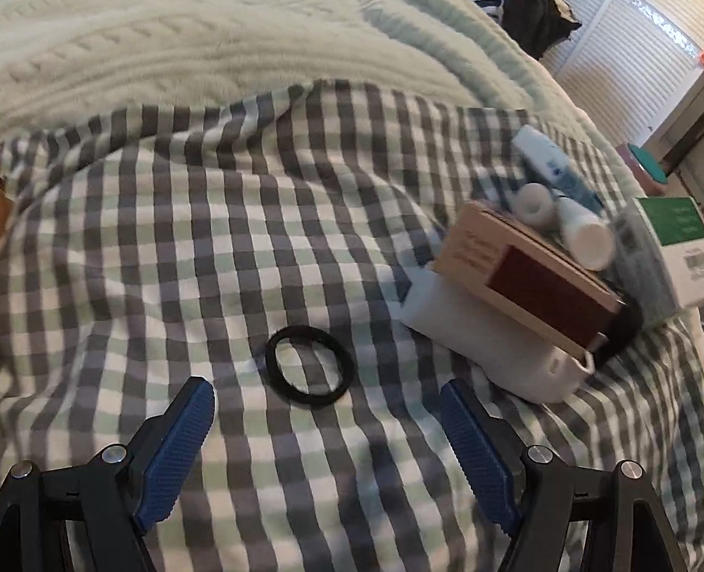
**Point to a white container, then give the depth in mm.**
(489, 343), 147 mm

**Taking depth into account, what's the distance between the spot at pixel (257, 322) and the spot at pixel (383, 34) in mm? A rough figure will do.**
297 mm

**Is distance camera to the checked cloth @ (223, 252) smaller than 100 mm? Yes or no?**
No

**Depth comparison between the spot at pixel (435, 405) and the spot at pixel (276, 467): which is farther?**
The spot at pixel (435, 405)

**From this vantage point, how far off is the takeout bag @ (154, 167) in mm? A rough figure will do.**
No takeout bag in this image

